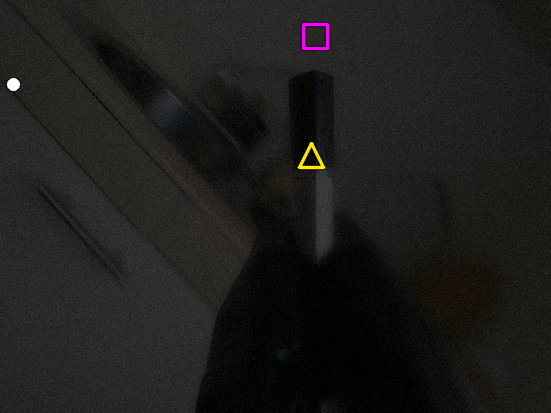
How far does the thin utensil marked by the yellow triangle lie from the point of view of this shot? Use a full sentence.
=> The thin utensil marked by the yellow triangle sits 7.7 cm from the camera.
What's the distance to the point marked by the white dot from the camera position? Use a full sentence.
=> The range from the camera to the point marked by the white dot is 40.8 cm.
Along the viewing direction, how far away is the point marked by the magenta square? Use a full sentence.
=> Measured from the camera, the point marked by the magenta square is 91.9 cm away.
